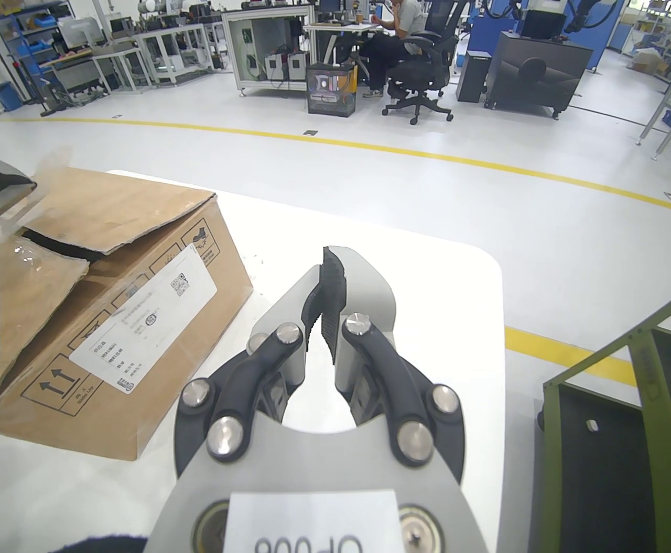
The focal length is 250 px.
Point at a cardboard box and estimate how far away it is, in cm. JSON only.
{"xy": [106, 236], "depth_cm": 20.4}
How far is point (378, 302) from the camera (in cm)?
10.1
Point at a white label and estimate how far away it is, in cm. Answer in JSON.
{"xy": [133, 339], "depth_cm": 21.4}
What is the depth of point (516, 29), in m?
2.425
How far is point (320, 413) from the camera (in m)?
0.263
